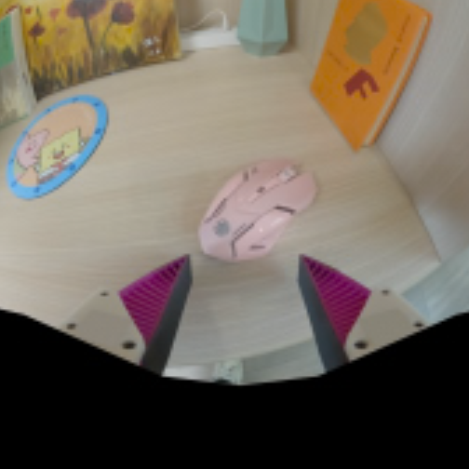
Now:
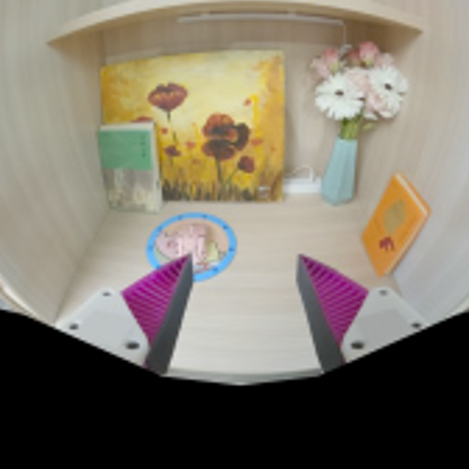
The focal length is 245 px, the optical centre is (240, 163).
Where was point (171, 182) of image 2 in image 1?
[39, 70]
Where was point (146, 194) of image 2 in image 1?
[13, 94]
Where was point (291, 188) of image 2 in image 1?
[196, 42]
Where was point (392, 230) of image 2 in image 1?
[366, 56]
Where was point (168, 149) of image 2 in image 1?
[33, 29]
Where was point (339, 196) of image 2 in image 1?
[266, 36]
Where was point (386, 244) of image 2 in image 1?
[360, 84]
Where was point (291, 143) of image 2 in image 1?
out of view
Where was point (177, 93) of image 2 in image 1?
out of view
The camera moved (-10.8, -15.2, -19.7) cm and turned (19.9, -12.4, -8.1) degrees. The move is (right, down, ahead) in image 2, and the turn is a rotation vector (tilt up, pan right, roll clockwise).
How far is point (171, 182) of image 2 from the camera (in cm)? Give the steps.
Same point in image 1: (39, 70)
Lens distortion: too large to triangulate
Depth by eye ~ 66.4 cm
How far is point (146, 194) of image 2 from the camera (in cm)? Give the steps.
Same point in image 1: (13, 94)
Lens distortion: too large to triangulate
Depth by eye ~ 62.9 cm
